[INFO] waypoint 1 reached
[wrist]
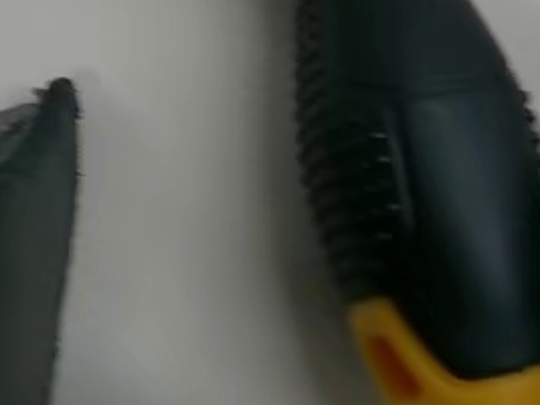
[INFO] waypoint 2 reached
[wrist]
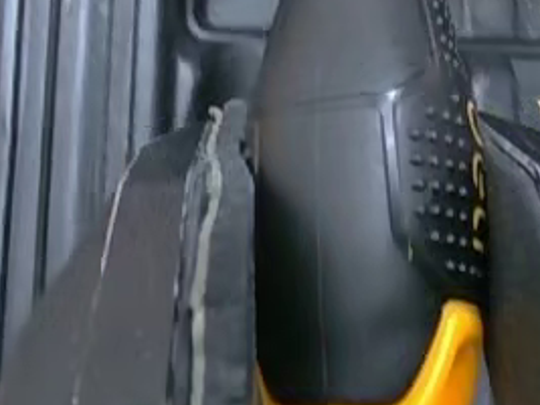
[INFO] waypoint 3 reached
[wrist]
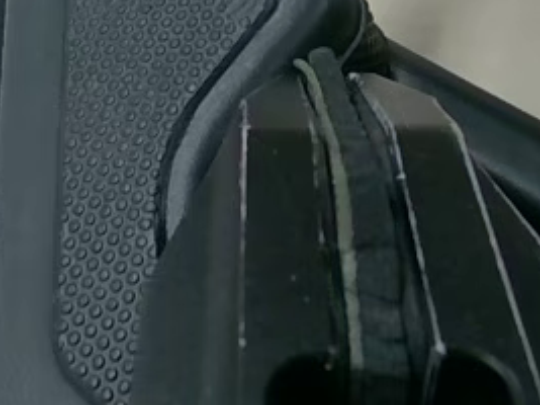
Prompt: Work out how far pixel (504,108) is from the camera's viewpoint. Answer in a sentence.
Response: Seen from the camera, pixel (504,108) lies at a depth of 10.8 cm.

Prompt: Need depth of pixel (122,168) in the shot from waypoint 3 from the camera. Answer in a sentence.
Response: From where the picture was taken, pixel (122,168) in the shot from waypoint 3 is about 9.2 cm away.

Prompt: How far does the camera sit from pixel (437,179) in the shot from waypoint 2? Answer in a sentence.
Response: Measured from the camera, pixel (437,179) in the shot from waypoint 2 is 8.0 cm away.

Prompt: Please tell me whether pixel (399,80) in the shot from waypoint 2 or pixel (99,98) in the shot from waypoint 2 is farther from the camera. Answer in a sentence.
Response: Between pixel (399,80) in the shot from waypoint 2 and pixel (99,98) in the shot from waypoint 2, the greater distance from the camera belongs to pixel (99,98) in the shot from waypoint 2.

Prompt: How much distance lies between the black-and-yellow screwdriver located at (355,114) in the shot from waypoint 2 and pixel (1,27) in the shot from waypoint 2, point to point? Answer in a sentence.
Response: The distance separating the black-and-yellow screwdriver located at (355,114) in the shot from waypoint 2 and pixel (1,27) in the shot from waypoint 2 is roughly 6.6 cm.

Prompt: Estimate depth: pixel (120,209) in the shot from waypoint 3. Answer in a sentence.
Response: The camera is separated from pixel (120,209) in the shot from waypoint 3 by 8.9 cm.

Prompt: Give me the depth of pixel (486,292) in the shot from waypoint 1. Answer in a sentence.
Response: Pixel (486,292) in the shot from waypoint 1 has a depth from the camera of 7.8 cm.

